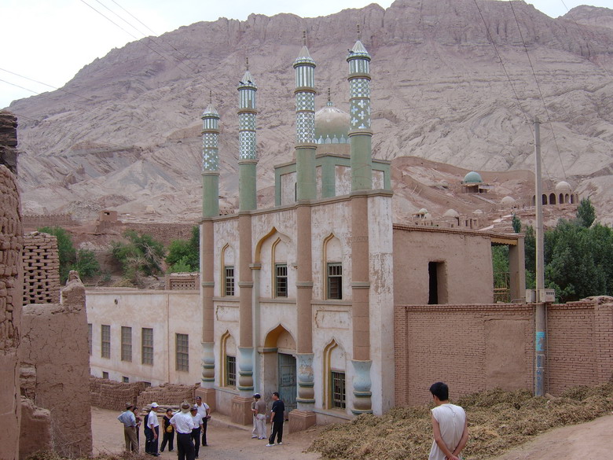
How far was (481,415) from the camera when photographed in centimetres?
1262

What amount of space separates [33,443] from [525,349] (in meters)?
9.75

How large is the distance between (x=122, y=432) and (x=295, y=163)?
391 inches

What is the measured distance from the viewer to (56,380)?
12727mm

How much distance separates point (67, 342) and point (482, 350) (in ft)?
29.0

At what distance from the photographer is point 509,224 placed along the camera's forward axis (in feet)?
181

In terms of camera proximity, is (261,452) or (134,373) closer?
(261,452)

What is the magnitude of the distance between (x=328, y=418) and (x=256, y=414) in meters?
1.92

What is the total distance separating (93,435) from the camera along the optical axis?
18.8 meters

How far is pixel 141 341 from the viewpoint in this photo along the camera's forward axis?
85.6 feet

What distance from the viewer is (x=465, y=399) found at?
48.1 ft

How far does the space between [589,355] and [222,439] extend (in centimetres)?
1028

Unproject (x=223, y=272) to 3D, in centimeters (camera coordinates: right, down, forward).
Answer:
(-281, 144, 2270)

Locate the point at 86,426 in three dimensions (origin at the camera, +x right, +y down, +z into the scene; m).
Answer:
(-4.22, 3.76, 12.84)

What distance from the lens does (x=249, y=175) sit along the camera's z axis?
2191 centimetres

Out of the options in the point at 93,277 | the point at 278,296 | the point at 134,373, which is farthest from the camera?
the point at 93,277

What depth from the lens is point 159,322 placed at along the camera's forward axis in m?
25.3

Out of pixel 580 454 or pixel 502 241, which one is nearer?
pixel 580 454

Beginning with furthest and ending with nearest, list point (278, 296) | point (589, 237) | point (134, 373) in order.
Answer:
point (589, 237)
point (134, 373)
point (278, 296)

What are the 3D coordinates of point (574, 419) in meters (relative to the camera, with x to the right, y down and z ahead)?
(4.34, 3.06, 10.85)

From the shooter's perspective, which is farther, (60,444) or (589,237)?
(589,237)

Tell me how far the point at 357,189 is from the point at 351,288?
260 cm

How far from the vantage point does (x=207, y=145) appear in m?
23.8
